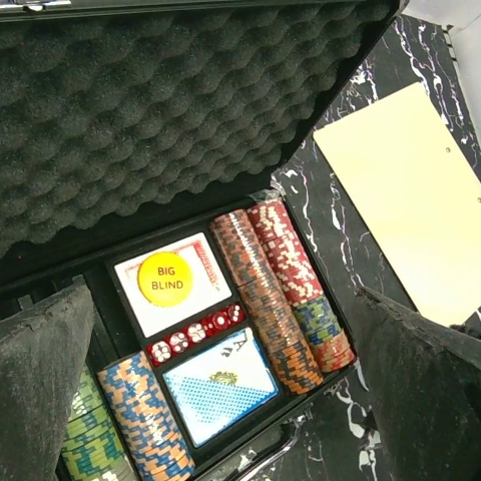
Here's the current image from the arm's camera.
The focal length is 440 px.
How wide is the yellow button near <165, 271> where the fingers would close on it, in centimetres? 4.7 cm
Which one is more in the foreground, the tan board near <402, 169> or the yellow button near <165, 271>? The yellow button
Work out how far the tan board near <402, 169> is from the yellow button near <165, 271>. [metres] 0.377 m
